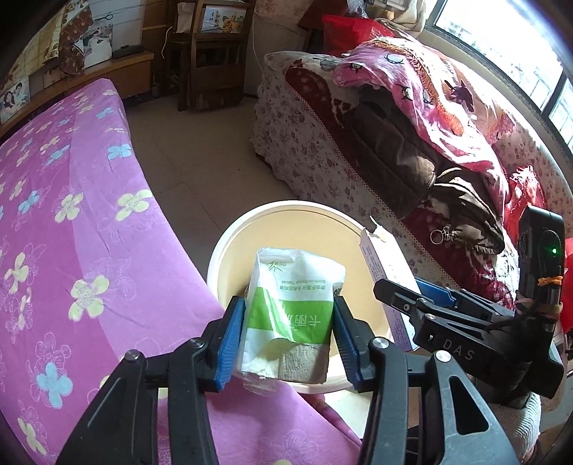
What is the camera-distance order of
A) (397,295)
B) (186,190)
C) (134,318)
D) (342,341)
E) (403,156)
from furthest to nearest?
1. (186,190)
2. (403,156)
3. (397,295)
4. (134,318)
5. (342,341)

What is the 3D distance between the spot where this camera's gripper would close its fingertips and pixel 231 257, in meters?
0.167

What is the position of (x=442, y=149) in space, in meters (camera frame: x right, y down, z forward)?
(0.383, -0.236, 0.398)

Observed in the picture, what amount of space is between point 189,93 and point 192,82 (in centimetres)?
7.6

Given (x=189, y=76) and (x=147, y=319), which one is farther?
(x=189, y=76)

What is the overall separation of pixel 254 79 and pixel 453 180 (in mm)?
1339

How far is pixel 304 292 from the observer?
0.106 m

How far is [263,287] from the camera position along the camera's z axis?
0.106 m

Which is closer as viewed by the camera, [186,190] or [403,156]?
[403,156]

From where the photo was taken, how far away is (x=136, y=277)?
130 millimetres

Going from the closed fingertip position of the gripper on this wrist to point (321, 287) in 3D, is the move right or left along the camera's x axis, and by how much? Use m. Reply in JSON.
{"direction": "right", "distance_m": 0.018}

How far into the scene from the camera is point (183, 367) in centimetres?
6.0

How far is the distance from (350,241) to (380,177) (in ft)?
0.711

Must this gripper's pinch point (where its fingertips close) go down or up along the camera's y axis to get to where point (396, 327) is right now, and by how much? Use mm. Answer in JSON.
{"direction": "down", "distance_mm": 34}

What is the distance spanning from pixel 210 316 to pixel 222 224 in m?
0.603

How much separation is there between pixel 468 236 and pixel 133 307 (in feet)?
1.884

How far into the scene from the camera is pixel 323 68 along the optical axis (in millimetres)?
459

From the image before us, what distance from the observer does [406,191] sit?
0.430m

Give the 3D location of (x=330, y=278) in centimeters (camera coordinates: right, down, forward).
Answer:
(2.3, 1.7, 11.1)

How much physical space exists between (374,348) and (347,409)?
59.1cm

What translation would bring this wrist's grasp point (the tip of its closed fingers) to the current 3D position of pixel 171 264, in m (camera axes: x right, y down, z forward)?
(-0.083, -0.021, 0.014)

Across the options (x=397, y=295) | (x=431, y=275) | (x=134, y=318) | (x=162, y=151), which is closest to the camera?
(x=134, y=318)

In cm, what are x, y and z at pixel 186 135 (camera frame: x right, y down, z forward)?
(-49.5, -54.9, 91.9)

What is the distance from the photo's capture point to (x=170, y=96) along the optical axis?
44.80 inches

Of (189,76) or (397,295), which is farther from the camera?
(189,76)

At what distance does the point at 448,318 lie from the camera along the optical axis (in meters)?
0.108

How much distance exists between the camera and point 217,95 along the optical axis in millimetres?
1044
